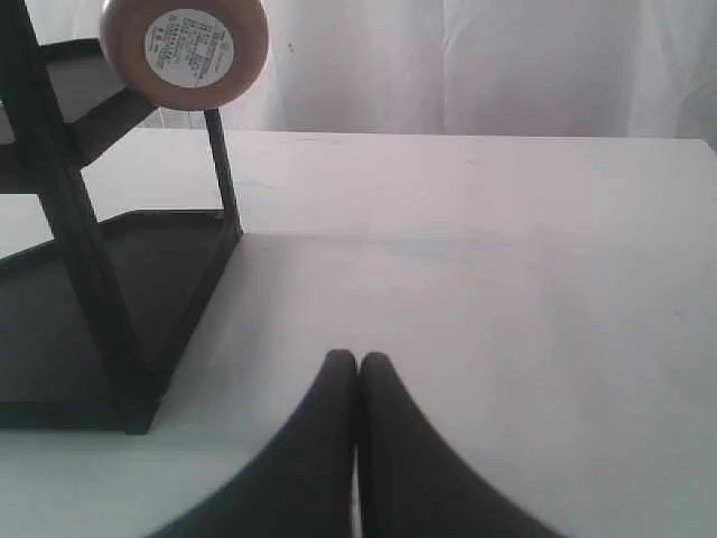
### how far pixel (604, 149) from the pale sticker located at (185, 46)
530 millimetres

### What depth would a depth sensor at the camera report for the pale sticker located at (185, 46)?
287 millimetres

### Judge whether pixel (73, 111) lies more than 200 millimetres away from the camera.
Yes

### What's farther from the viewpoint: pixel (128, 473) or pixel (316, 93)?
Pixel (316, 93)

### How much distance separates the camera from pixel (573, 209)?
535 millimetres

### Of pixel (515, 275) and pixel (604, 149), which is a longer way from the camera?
Pixel (604, 149)

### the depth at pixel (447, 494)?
69 millimetres

